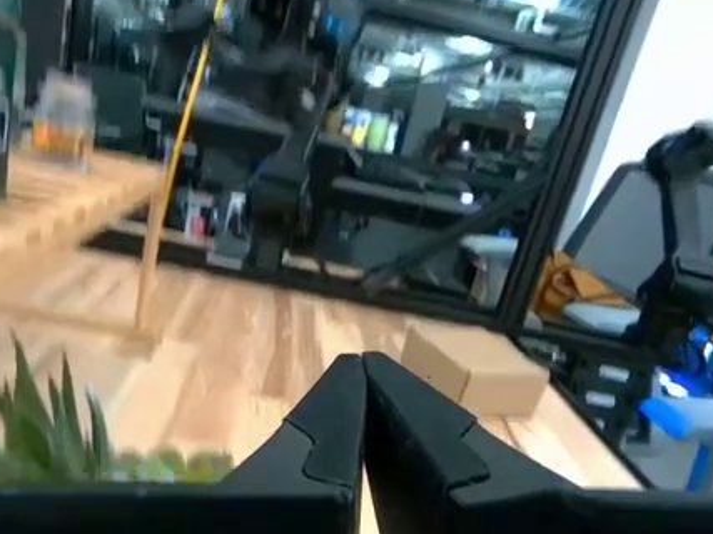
Q: what is distance of pixel (x=703, y=292) to the camera
Don't use digits.
A: Thirty-one inches.
Q: distance from pixel (x=134, y=74) to pixel (x=703, y=292)? Don't use digits.
A: One hundred twenty-three inches.
Q: I need to know: is pixel (x=134, y=74) over 300 inches from the camera? Yes or no?
A: No.
Q: hey which is further back, pixel (x=202, y=239) or pixel (x=241, y=312)
A: Pixel (x=202, y=239).
Q: Need to know if pixel (x=683, y=24) is further from the camera than pixel (x=189, y=57). Yes or no?
A: Yes.
Q: how about pixel (x=236, y=391), is it farther than 30 inches from the camera
Yes or no?
A: No.
